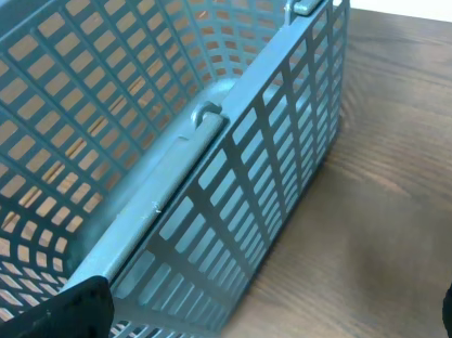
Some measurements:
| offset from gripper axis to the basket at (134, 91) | Left: 183 millimeters / down: 34 millimeters. |
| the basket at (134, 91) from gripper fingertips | 425 millimeters. |
